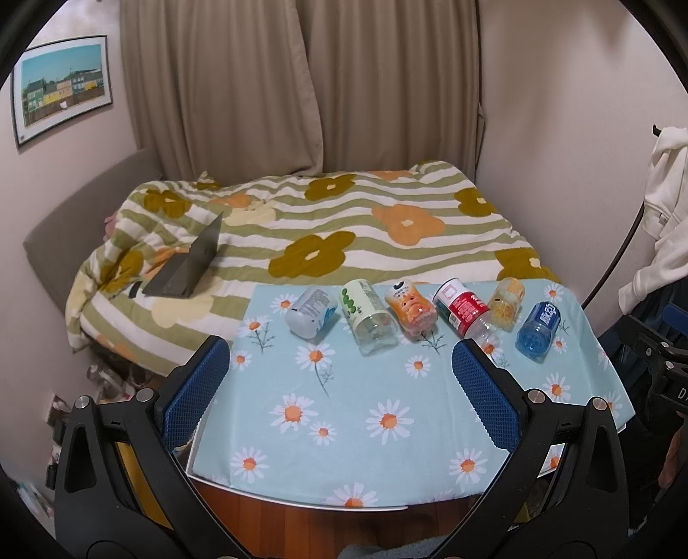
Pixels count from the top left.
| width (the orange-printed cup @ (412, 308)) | 2.2 inches |
